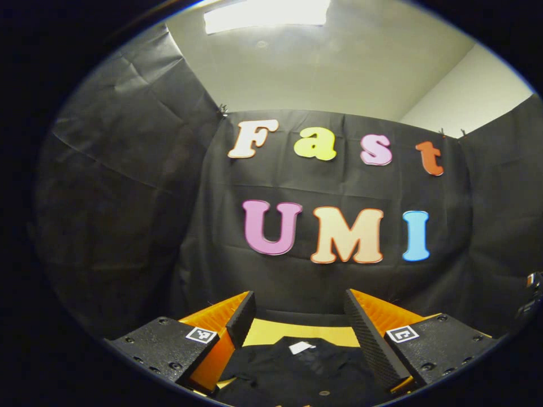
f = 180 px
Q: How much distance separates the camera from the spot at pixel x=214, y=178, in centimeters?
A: Somewhere near 102.5 centimeters.
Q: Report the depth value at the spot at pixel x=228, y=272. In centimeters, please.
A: Close to 86.6 centimeters.
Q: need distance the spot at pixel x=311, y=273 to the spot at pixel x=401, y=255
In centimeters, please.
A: Around 44.4 centimeters, point to point.
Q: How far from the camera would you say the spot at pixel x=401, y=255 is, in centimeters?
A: The depth is 64.4 centimeters.
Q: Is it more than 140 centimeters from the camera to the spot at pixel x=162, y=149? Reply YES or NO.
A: NO
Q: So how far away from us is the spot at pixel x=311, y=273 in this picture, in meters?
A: About 0.748 meters.
